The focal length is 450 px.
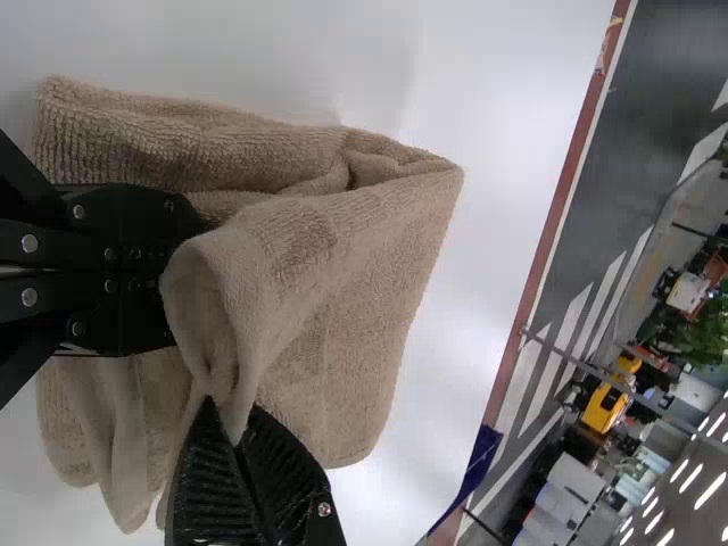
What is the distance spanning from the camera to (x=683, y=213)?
624.7 cm

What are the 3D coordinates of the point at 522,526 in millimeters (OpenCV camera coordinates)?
(2857, 4621, 7933)

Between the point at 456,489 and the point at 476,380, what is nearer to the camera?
the point at 476,380

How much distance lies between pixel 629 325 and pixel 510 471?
360.0 cm

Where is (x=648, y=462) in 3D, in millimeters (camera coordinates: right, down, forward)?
(5491, 3730, 8496)

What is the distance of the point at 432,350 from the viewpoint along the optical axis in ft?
1.54

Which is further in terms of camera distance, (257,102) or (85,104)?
(257,102)

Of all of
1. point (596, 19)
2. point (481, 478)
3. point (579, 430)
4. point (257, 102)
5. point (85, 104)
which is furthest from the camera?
point (579, 430)

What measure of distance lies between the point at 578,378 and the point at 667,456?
12.134 ft

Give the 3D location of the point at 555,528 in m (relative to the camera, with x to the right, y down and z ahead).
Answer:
(3.341, 4.516, 7.679)

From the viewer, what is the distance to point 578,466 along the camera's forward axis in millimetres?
7624

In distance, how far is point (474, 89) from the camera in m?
0.32

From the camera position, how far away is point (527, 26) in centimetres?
32.7

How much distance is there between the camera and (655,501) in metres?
7.91

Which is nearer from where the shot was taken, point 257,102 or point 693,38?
point 257,102

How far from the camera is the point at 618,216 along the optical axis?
423.2cm

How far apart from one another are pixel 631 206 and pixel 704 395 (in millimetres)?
7230

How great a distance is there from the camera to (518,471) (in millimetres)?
6814

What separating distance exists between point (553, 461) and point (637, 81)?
279.25 inches

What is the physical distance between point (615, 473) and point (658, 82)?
7.98 meters

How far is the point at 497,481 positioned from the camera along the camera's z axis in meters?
6.05

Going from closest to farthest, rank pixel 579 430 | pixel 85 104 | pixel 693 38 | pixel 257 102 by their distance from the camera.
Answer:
pixel 85 104
pixel 257 102
pixel 693 38
pixel 579 430

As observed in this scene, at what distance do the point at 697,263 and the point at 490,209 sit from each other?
38.081ft
